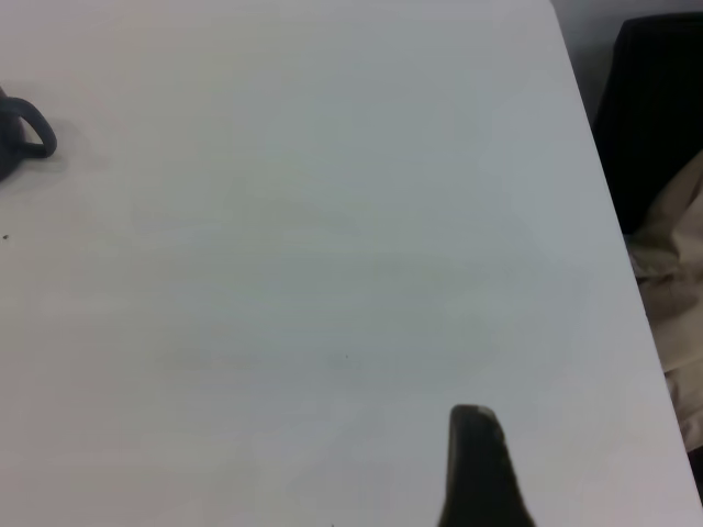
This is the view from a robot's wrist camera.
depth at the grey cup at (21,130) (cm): 53.5
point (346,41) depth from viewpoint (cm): 65.7
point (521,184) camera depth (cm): 58.2
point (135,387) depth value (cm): 47.7
